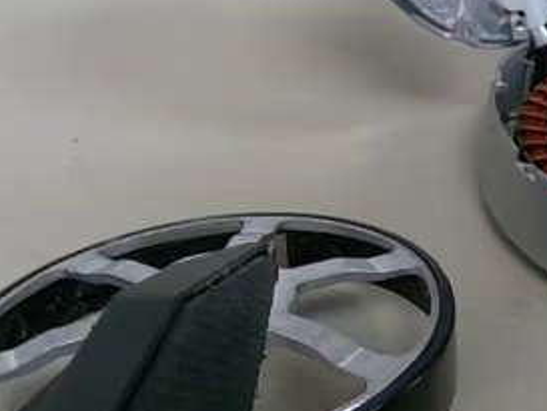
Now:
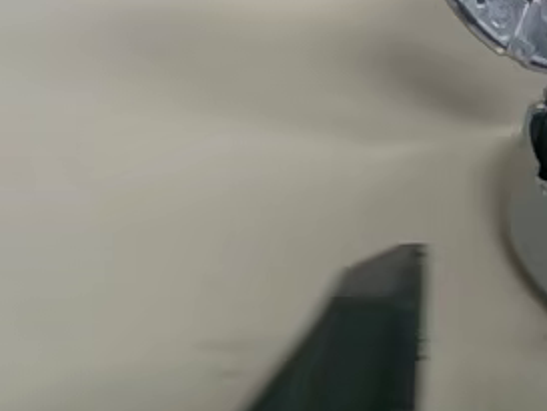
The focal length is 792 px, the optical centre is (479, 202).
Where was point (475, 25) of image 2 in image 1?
[420, 14]
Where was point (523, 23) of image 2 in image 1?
[465, 2]
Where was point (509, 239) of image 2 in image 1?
[494, 221]
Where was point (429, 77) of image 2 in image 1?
[367, 64]
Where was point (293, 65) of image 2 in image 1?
[227, 79]
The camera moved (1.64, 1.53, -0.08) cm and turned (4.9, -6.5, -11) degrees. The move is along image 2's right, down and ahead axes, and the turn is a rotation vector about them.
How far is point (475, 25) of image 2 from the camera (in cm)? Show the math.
Same point in image 1: (420, 14)
Lens distortion: small
Without the rotation = (420, 14) rotated by (-4.9, 6.5, 11) degrees = (540, 85)
Shift in x = 540 - 475 = 65 px
Pixels from centre = 540 - 479 = 61 px
Depth = (focal length * move right - pixels from centre * move ahead) / shift = (792 * 1.64 - 61 * (-0.08)) / 65 = (1298.88 - (-4.88)) / 65 = 1303.76 / 65 = 20.1 cm
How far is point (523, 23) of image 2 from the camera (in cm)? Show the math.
Same point in image 1: (465, 2)
Lens distortion: small
Without the rotation = (465, 2) rotated by (-4.9, 6.5, 11) degrees = (586, 81)
Shift in x = 586 - 523 = 63 px
Pixels from centre = 586 - 479 = 107 px
Depth = (focal length * move right - pixels from centre * move ahead) / shift = (792 * 1.64 - 107 * (-0.08)) / 63 = (1298.88 - (-8.56)) / 63 = 1307.44 / 63 = 20.8 cm
